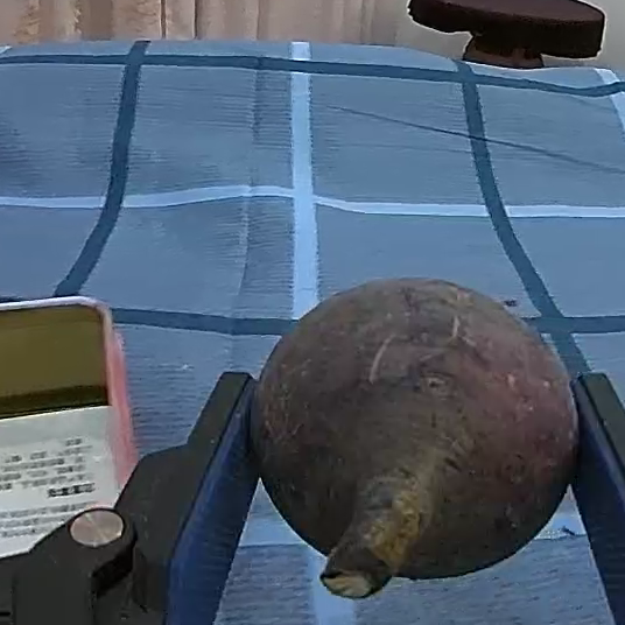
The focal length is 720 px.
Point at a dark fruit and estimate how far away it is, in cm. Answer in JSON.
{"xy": [411, 414], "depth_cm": 8.9}
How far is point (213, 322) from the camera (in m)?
0.28
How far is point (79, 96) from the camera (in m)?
0.39
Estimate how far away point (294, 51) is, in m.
0.44
